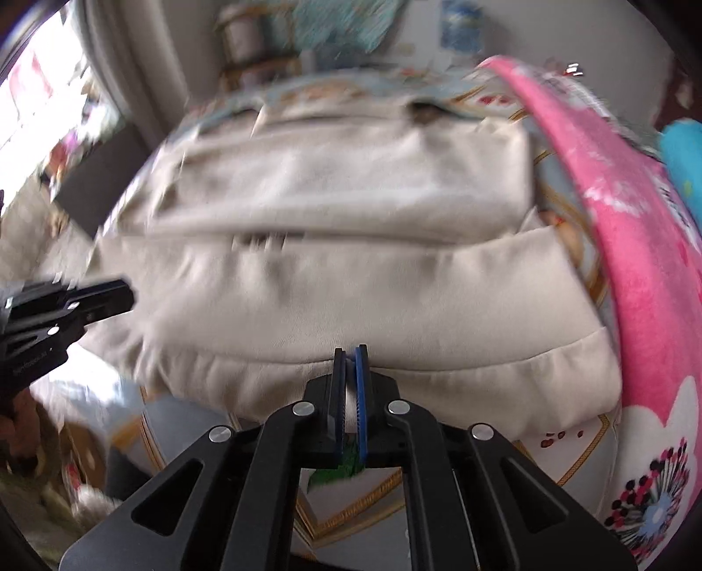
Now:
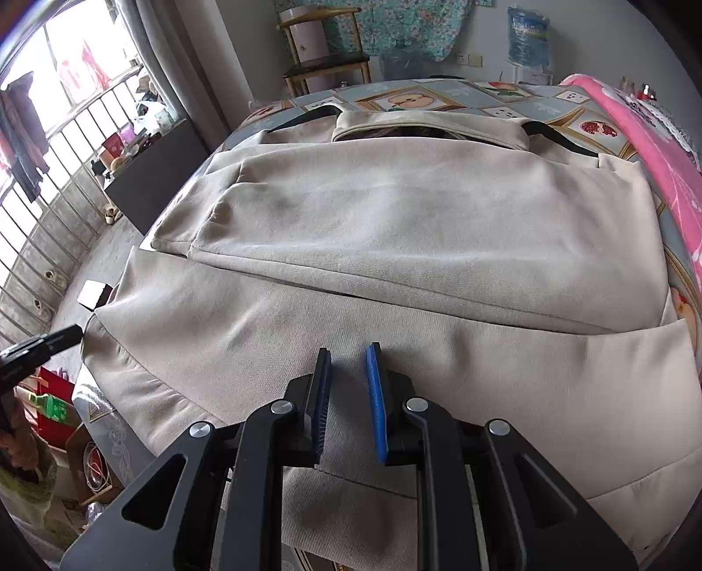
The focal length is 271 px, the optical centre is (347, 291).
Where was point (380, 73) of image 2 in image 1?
[311, 65]
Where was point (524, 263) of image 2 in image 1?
[380, 196]
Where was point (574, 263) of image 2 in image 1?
[427, 194]
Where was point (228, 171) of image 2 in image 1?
[172, 162]
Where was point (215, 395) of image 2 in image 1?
[171, 313]
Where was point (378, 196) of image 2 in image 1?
[283, 169]
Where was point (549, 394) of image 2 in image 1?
[406, 279]
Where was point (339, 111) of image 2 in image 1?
[260, 109]
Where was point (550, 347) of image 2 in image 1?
[403, 248]
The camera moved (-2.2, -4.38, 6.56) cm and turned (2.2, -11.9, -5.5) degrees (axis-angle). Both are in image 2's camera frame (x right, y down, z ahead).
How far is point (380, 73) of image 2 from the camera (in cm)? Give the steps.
Same point in image 1: (311, 65)
Lens distortion: too large to triangulate
Depth ≈ 128.0 cm
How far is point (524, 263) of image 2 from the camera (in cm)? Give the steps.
Same point in image 1: (380, 196)
Lens distortion: too large to triangulate
Depth ≈ 11.8 cm
